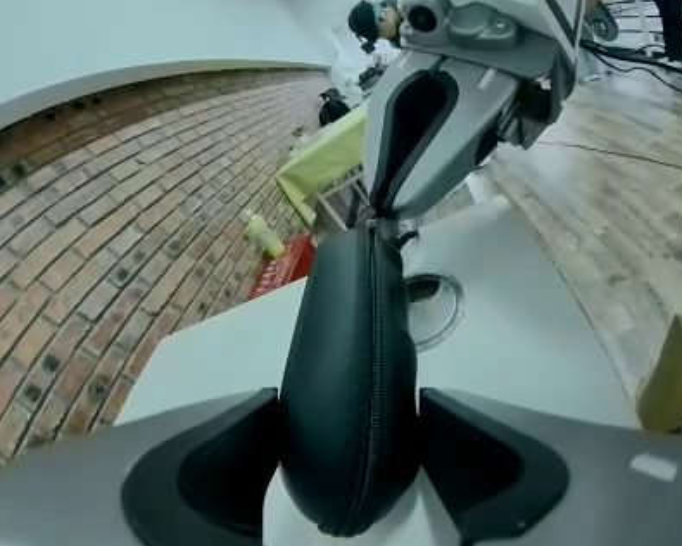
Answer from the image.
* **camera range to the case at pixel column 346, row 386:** 10.0 centimetres
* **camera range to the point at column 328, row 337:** 11.1 centimetres
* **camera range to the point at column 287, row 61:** 190.6 centimetres
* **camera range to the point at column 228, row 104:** 121.9 centimetres
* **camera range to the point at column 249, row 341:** 27.3 centimetres
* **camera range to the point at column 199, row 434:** 6.7 centimetres
